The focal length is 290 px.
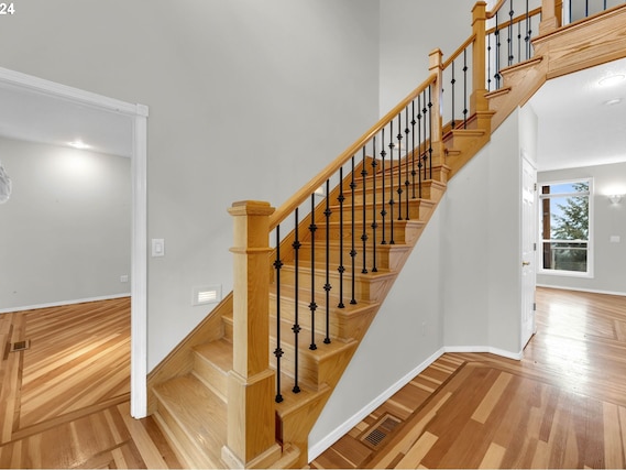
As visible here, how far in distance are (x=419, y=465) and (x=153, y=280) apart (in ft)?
6.41

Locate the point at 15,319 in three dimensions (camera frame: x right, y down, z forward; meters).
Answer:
(-4.08, 1.17, 4.08)

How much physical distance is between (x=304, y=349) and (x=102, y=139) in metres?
4.75

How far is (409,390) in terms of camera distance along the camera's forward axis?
227cm

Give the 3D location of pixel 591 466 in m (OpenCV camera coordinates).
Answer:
(1.46, 1.21, 1.51)

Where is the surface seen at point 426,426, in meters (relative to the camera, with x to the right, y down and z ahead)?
(0.72, 1.21, 1.84)

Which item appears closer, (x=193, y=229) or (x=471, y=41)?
(x=193, y=229)

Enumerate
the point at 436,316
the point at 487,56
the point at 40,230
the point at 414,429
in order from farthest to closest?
1. the point at 40,230
2. the point at 487,56
3. the point at 436,316
4. the point at 414,429

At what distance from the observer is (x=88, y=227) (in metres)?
5.21

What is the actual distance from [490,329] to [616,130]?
333 cm

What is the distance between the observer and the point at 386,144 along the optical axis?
13.7 feet

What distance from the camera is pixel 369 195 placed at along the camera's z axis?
3.05 meters

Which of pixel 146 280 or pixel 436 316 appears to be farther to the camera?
pixel 436 316

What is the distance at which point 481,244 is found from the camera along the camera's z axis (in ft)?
9.47

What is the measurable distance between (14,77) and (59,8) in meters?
0.52

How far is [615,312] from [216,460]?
5.89 meters

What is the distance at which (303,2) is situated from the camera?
3041mm

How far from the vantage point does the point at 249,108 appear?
2561 millimetres

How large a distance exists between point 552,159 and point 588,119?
2200 mm

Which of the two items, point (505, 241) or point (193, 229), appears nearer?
point (193, 229)

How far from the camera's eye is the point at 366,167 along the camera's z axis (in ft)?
12.1

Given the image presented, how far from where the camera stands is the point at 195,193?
223 centimetres

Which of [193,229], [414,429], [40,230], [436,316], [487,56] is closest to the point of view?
[414,429]
